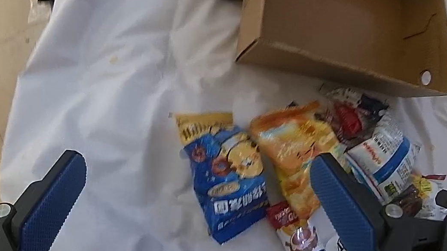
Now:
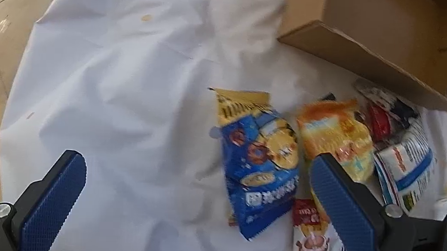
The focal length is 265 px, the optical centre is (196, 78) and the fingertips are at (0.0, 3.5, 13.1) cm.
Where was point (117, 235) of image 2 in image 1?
out of view
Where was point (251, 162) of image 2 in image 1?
[215, 175]
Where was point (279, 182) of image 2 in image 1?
[245, 190]
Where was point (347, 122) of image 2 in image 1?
[307, 124]
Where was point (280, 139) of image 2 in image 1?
[241, 151]
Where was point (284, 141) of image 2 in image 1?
[246, 152]
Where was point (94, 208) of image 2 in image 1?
[85, 230]
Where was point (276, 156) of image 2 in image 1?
[239, 167]
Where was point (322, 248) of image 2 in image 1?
[311, 239]
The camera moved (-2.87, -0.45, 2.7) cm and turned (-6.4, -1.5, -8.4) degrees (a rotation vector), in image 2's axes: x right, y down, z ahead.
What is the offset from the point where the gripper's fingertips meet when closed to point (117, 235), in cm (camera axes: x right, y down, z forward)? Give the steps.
In image 1: out of view, so can't triangulate
Estimated depth ≈ 15.3 cm
Right of the camera ≈ -5.5 cm
Down from the camera ≈ 10.8 cm
Offset = (right, down, depth) − fingertips = (-5.5, 10.8, 15.3) − (0.0, 3.5, 13.1) = (-5.5, 7.3, 2.2) cm
Would closing now pinch that exact spot? no
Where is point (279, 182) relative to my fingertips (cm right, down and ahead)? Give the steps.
In image 1: (245, 190)
Lens distortion: too large to triangulate
Estimated depth ≈ 17.5 cm
Right of the camera ≈ 6.0 cm
Down from the camera ≈ 7.6 cm
Offset = (right, down, depth) − fingertips = (6.0, 7.6, 17.5) − (0.0, 3.5, 13.1) = (6.0, 4.1, 4.4) cm
Would closing now pinch that exact spot? no
